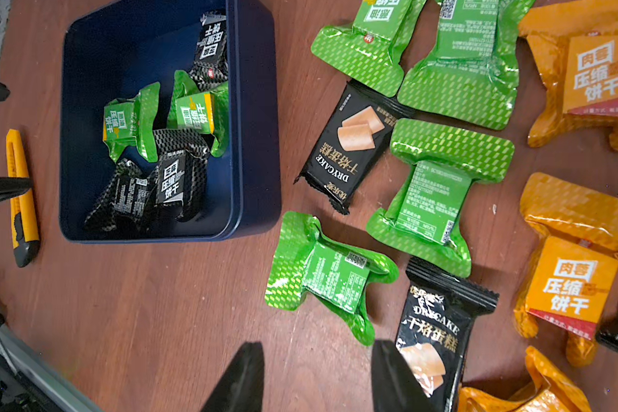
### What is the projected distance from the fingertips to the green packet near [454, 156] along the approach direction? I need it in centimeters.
Looks like 12.2 centimeters.

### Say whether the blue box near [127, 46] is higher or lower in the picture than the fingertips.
In the picture, the blue box near [127, 46] appears higher than the fingertips.

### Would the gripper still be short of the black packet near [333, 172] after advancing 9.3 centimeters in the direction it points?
Yep.

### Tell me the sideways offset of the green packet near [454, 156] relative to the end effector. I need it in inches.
Roughly 3.1 inches to the right for the green packet near [454, 156].

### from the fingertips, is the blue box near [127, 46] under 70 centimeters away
Yep.

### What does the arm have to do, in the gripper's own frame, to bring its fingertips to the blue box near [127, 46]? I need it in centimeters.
In the gripper's own frame, the offset from the fingertips to the blue box near [127, 46] is 20.7 centimeters to the left, 4.8 centimeters up and 30.0 centimeters forward.

